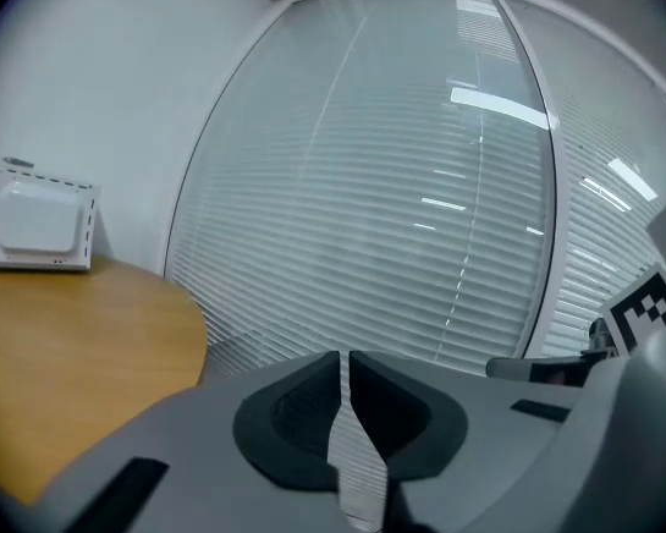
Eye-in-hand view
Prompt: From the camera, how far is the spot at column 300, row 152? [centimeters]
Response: Looking through the camera, the spot at column 300, row 152 is about 38.1 cm away.

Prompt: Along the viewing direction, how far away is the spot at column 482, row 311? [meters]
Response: Along the camera's viewing axis, the spot at column 482, row 311 is 0.243 m out.

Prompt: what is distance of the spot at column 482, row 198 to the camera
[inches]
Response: The range from the camera to the spot at column 482, row 198 is 9.6 in.

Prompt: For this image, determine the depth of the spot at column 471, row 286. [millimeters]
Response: The spot at column 471, row 286 lies at roughly 252 mm from the camera.

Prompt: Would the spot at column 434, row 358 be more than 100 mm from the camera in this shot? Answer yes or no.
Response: Yes.

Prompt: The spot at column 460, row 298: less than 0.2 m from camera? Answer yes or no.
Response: No.

